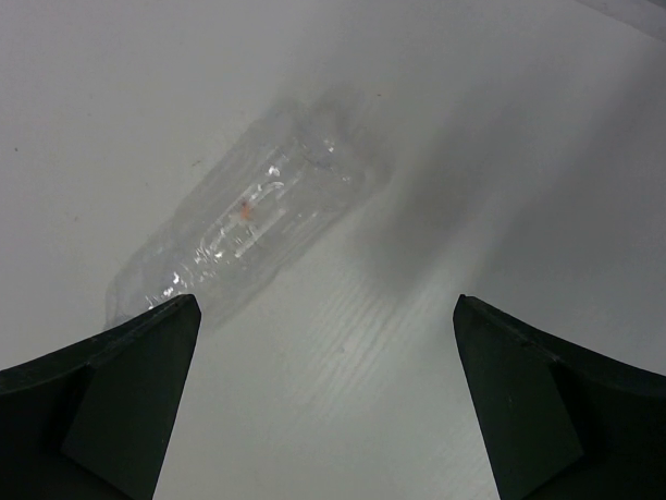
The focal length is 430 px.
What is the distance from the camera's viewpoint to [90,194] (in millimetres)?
318

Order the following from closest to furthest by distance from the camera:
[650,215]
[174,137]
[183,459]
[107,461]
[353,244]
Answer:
[107,461] → [650,215] → [353,244] → [174,137] → [183,459]

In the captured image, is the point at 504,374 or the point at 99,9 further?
the point at 99,9

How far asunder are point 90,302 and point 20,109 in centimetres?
16.8

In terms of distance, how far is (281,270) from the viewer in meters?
0.268

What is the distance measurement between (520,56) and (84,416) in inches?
9.12

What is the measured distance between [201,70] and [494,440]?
26.5cm

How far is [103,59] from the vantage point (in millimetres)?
302

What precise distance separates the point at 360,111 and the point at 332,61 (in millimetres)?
34

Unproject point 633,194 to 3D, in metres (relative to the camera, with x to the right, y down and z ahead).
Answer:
(0.141, -0.026, 0.202)

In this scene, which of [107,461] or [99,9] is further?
[99,9]

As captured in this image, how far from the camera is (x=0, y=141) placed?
348 mm

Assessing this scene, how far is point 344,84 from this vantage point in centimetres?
24.4

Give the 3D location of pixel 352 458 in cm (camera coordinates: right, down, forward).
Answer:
(1.2, 12.7, 26.2)

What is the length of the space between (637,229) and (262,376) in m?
0.223

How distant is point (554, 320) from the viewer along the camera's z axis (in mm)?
218

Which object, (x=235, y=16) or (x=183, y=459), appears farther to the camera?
(x=183, y=459)

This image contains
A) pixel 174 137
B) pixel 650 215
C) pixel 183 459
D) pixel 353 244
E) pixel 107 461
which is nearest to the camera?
pixel 107 461

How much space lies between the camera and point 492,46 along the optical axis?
0.710ft

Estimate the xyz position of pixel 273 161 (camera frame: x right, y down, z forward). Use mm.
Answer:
(-37, -54, 263)

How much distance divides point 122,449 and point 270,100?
21.4 centimetres

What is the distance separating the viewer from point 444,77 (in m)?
0.225

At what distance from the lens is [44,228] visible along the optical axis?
13.32 inches
